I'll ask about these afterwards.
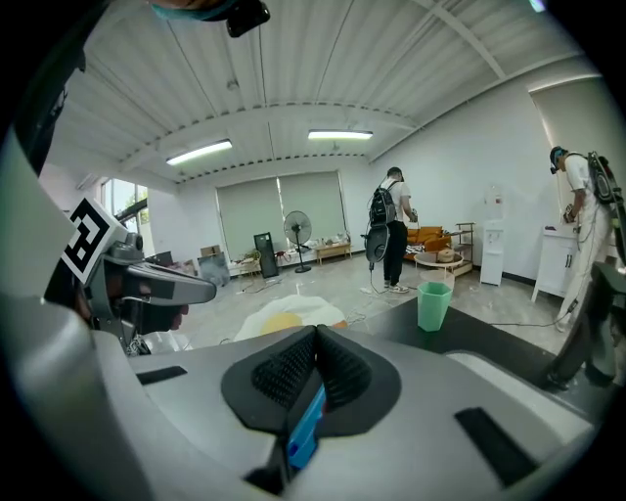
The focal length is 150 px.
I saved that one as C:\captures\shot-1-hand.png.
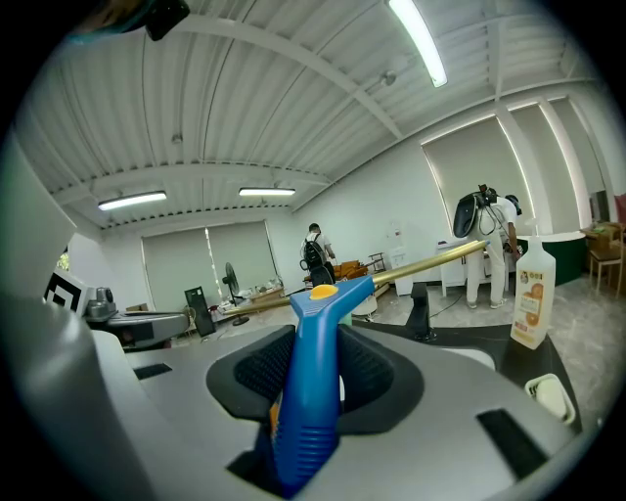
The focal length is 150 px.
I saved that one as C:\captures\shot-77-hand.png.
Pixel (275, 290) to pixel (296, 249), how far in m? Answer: 1.7 meters
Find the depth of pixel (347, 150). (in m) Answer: 2.7 meters
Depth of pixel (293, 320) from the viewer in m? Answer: 2.8 meters
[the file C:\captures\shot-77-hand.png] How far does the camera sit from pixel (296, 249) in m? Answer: 5.3 meters
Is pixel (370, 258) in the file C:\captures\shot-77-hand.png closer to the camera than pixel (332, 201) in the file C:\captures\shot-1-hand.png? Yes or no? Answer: yes
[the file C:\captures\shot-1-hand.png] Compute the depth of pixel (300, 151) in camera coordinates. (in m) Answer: 3.4 meters
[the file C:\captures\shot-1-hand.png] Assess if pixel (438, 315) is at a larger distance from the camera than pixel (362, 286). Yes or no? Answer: no
